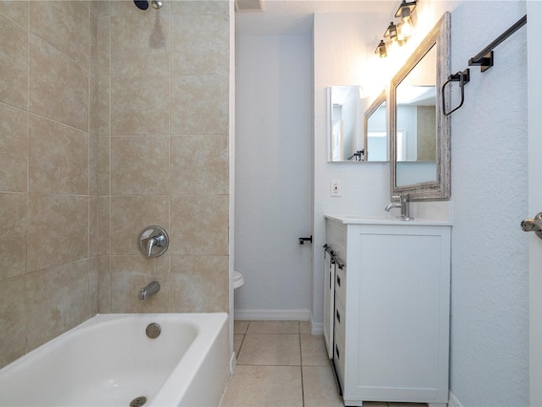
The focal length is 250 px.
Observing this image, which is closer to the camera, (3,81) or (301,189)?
(3,81)

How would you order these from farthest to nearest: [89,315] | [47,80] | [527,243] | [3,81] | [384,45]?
[384,45]
[89,315]
[47,80]
[3,81]
[527,243]

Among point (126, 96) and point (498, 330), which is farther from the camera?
point (126, 96)

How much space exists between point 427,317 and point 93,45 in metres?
2.24

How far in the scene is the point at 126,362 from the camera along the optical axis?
133 centimetres

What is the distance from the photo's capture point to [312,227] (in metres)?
2.09

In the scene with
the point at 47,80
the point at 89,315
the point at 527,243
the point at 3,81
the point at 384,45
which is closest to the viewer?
the point at 527,243

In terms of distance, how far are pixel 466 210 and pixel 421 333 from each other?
62 cm

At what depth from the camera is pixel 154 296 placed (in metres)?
1.45

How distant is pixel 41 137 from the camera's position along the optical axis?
1.12 metres

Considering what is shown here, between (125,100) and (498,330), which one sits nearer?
(498,330)

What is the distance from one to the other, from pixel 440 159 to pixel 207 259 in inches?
53.6

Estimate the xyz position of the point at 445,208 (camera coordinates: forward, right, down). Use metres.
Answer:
(1.22, 0.89, 0.03)

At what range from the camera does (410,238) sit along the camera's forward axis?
1177 mm

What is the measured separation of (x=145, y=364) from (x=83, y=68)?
5.15ft

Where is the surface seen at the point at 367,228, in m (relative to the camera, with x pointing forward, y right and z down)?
(1.20, 0.48, 0.12)

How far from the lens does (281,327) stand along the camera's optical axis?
6.86ft

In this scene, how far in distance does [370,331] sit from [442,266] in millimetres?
464

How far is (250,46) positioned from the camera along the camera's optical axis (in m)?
2.26

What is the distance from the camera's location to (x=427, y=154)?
140cm

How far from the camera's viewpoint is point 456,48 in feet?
3.74

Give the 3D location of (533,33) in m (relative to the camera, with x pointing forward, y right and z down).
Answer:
(0.64, 0.72, -0.46)

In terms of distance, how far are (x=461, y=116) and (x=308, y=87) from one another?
55.5 inches
